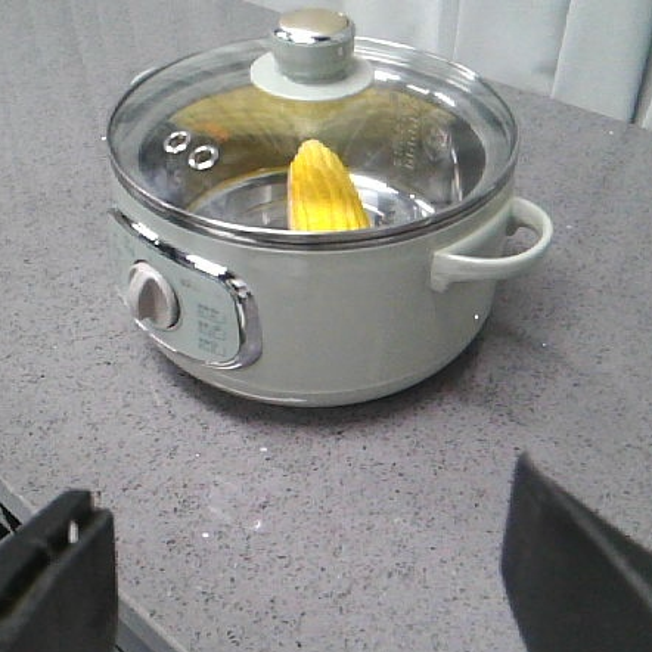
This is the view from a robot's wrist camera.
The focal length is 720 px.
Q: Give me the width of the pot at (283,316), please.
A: ~0.241 metres
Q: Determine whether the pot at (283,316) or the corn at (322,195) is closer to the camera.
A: The pot
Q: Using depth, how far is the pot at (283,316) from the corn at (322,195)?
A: ~0.113 metres
